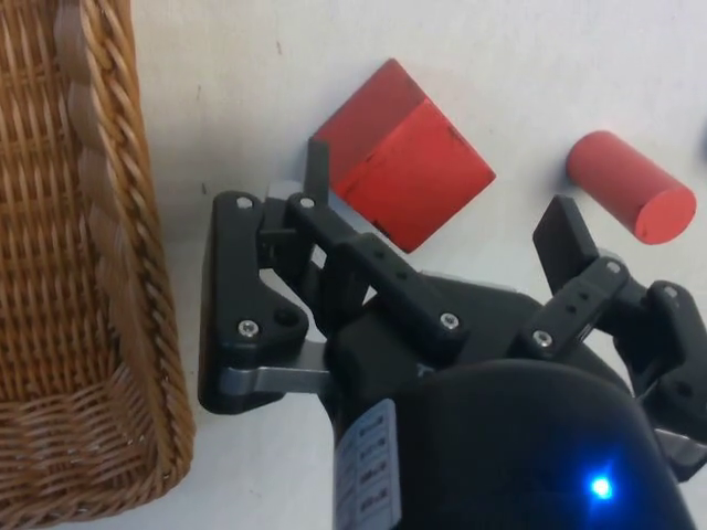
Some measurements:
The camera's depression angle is 54°.
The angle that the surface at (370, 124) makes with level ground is 90°.
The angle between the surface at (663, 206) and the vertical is 88°.
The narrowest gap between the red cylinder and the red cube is 6.5 cm.
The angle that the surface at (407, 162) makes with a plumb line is 88°.
